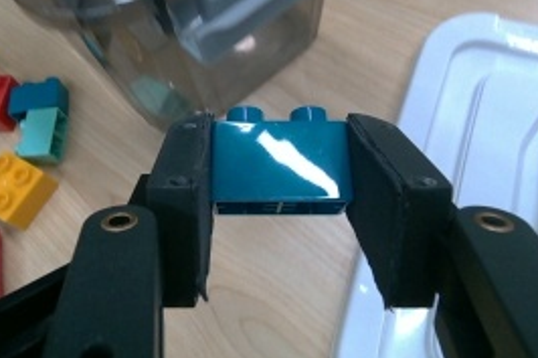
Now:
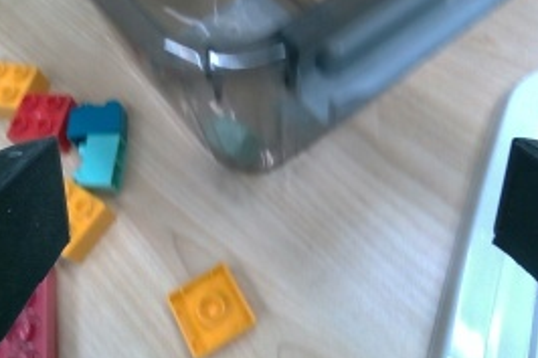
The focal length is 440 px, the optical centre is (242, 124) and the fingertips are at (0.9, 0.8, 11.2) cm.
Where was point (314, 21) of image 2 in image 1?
out of view
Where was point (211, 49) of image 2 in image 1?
out of view
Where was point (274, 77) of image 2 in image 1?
[153, 24]
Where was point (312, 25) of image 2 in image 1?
out of view
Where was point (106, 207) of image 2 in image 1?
[45, 175]
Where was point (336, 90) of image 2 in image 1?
[203, 27]
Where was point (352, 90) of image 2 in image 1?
[217, 24]
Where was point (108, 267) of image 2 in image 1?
[50, 231]
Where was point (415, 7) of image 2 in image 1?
out of view
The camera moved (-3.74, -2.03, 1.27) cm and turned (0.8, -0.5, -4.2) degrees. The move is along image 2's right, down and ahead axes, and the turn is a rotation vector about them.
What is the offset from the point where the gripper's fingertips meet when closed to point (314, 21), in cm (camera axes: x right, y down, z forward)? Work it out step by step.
In image 1: out of view, so can't triangulate
Estimated depth ≈ 13.2 cm
Right of the camera = (x − centre x) × depth ÷ focal length = (314 − 242) × 13.2 ÷ 440 = 2.2 cm
Down from the camera = (y − centre y) × depth ÷ focal length = (21 − 124) × 13.2 ÷ 440 = -3.1 cm
Offset = (right, down, depth) − fingertips = (2.2, -3.1, 13.2) − (0.9, 0.8, 11.2) = (1.3, -3.9, 2.0) cm
Is that point where the fingertips would close? no
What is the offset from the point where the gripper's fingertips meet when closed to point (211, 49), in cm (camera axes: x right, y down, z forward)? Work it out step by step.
In image 1: out of view, so can't triangulate
Estimated depth ≈ 12.8 cm
Right of the camera = (x − centre x) × depth ÷ focal length = (211 − 242) × 12.8 ÷ 440 = -0.9 cm
Down from the camera = (y − centre y) × depth ÷ focal length = (49 − 124) × 12.8 ÷ 440 = -2.2 cm
Offset = (right, down, depth) − fingertips = (-0.9, -2.2, 12.8) − (0.9, 0.8, 11.2) = (-1.8, -3.0, 1.6) cm
Is that point where the fingertips would close? no
